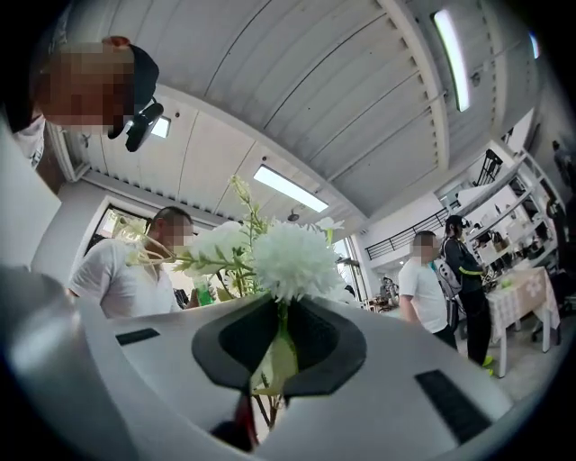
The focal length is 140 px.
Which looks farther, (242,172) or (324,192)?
(324,192)

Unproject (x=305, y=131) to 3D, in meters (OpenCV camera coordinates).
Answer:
(0.247, -1.143, 1.421)

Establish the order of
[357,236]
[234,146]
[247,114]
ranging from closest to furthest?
1. [247,114]
2. [234,146]
3. [357,236]

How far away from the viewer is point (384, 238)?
6.85m

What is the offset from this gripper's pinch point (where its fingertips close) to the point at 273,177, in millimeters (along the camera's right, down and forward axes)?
(-131, -632, 1445)

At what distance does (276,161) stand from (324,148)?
2.172 feet

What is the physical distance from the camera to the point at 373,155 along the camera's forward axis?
1684 millimetres

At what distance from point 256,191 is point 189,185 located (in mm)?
1121

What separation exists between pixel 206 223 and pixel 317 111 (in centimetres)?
261.5

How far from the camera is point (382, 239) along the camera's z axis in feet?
22.84

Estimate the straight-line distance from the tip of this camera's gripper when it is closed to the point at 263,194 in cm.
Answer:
225.2

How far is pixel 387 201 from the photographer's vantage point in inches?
100.12

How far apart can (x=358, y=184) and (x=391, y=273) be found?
24.542ft

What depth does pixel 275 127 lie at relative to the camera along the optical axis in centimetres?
137.2

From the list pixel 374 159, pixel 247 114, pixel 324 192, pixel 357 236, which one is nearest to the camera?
pixel 247 114

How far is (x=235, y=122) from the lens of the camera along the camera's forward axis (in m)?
1.09

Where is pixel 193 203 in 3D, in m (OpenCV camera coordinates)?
(-1.688, -0.426, 2.245)

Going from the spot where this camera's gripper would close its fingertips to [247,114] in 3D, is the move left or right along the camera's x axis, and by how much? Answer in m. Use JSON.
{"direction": "left", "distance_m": 0.397}

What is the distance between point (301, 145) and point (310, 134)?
17.8 centimetres

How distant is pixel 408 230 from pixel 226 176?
8.61 metres

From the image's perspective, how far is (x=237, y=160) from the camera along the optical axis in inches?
65.79

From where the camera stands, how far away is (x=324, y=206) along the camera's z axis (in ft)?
6.76

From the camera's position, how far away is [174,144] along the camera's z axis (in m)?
1.31

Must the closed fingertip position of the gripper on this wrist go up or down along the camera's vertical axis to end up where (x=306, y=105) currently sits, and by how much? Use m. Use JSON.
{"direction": "up", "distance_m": 1.358}

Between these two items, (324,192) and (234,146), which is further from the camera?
(324,192)

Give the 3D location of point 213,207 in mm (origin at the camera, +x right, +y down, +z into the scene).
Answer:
(-1341, -365, 2390)

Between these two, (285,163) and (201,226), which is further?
(201,226)
